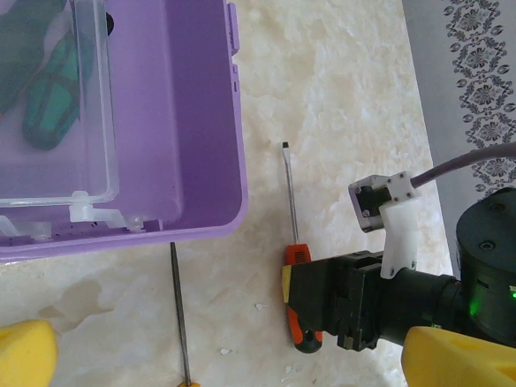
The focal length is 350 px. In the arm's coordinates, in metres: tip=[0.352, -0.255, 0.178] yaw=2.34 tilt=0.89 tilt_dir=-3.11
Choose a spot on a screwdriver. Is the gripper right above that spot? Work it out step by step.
Screwdriver: at (307, 340)
Where the gripper would land: (66, 299)
Gap right in the picture ~ 0.209 m
Gap up in the picture ~ -0.045 m
Picture right, in the arm's axes = (cos(yaw), sin(yaw)) = (cos(2.34), sin(2.34)) = (-0.696, 0.718)
Picture up, in the arm's axes = (-sin(yaw), cos(yaw)) = (-0.718, -0.696)
Move = gap right * picture right + gap up * picture up = 0.209 * (-0.696, 0.718) + (-0.045) * (-0.718, -0.696) = (-0.113, 0.181) m
New position = tip + move = (0.352, -0.255) + (-0.113, 0.181) = (0.239, -0.074) m
Distance to move = sqrt((-0.113)**2 + 0.181**2) = 0.213 m
Lined up (within 0.02 m)? 0.213 >= 0.02, so no
